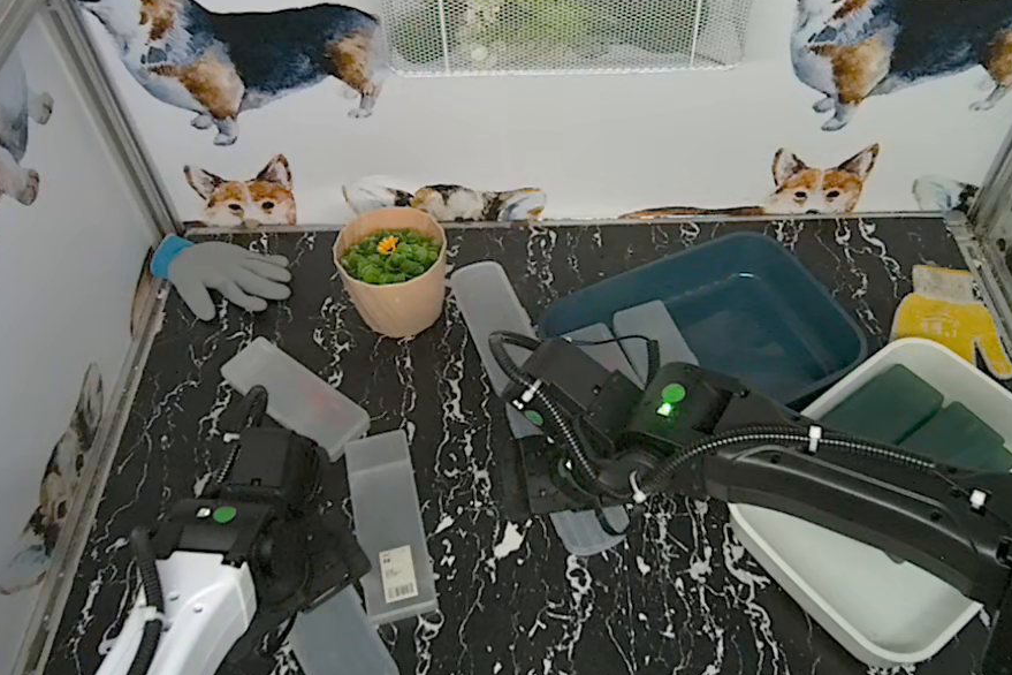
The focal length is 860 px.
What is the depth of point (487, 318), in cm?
112.5
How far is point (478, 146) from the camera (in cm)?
119.6
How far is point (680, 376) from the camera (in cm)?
58.0
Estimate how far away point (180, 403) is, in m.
1.054
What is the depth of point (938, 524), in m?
0.478
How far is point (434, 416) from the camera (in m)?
1.035
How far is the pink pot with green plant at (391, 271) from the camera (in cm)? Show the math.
Actual span ≈ 16.3 cm
Opposite edges: (391, 207), (391, 335)
Apparent span = 335 - 207 = 128 px
Distance from the camera = focal length × actual span / apparent span = 860 × 16.3 / 128 = 109.5 cm
